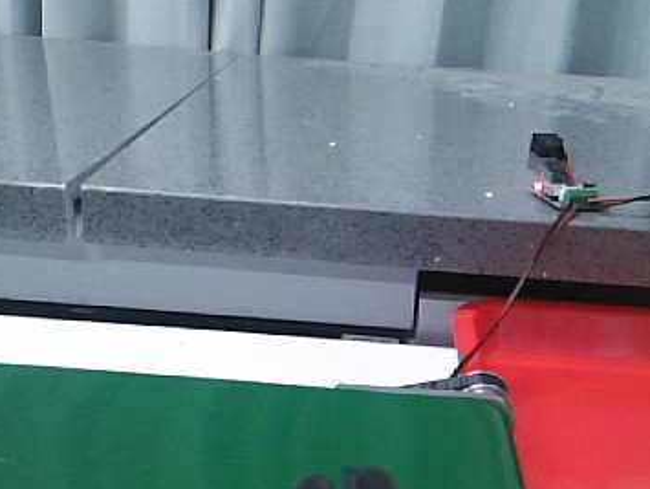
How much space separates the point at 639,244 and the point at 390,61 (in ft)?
2.279

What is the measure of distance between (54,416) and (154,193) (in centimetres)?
22.9

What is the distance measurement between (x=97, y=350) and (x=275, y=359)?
113 millimetres

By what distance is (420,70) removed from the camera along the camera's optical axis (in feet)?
3.600

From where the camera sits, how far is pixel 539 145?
70.9 cm

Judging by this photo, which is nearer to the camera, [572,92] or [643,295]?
[643,295]

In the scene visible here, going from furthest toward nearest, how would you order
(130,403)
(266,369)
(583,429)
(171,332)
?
(171,332) > (266,369) > (583,429) > (130,403)

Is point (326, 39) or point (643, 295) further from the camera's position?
point (326, 39)

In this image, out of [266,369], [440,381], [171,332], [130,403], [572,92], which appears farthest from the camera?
[572,92]

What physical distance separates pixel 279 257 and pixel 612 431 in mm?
227

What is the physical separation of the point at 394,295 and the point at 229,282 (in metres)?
0.110

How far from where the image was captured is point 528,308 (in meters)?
0.578

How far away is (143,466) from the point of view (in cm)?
33.4

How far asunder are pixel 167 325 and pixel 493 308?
22.1 centimetres

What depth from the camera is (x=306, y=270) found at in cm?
58.9

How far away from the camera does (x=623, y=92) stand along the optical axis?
1.031m

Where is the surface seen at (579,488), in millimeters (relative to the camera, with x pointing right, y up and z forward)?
(129, -123, 451)

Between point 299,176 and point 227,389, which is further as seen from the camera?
point 299,176

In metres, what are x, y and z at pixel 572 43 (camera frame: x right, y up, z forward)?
(0.319, 0.259, 1.183)

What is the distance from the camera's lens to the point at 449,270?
0.568m

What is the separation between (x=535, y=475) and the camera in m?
0.457

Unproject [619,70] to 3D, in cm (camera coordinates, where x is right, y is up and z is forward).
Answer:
(38.4, 22.5, 119.1)

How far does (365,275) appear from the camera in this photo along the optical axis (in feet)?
1.932
